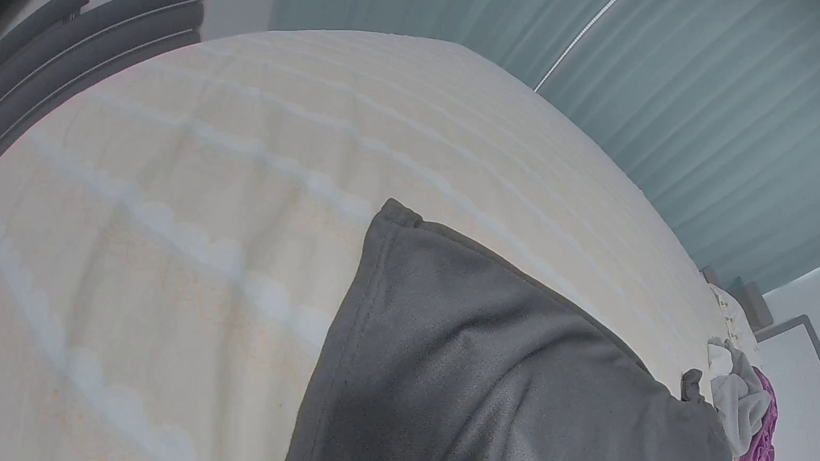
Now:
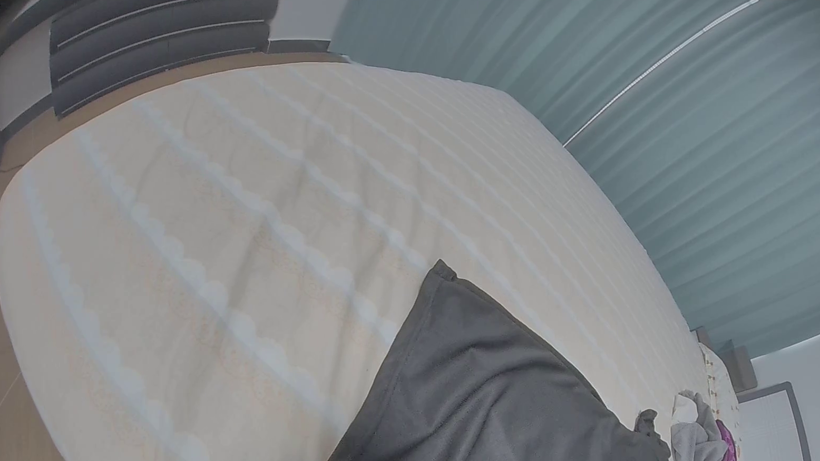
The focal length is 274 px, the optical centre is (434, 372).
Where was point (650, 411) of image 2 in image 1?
[694, 372]
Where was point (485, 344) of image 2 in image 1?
[485, 319]
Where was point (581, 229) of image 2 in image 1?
[574, 166]
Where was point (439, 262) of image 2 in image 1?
[390, 201]
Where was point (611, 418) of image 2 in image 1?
[662, 393]
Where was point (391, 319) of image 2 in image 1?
[316, 304]
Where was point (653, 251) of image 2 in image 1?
[646, 191]
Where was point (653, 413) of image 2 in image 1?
[698, 374]
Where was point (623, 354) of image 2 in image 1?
[653, 305]
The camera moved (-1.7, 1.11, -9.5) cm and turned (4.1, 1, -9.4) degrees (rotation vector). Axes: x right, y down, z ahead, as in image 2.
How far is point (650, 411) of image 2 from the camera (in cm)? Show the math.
In image 1: (694, 372)
Lens distortion: too large to triangulate
Depth by eye ≈ 39.4 cm
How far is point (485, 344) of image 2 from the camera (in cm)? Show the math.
In image 1: (485, 319)
Lens distortion: small
Corrected for the turn = (485, 319) rotated by (-4.1, -1, 9.4) degrees = (486, 348)
Parallax in y = 348 - 344 = 4 px, too small to triangulate
Depth by eye ≈ 24.6 cm
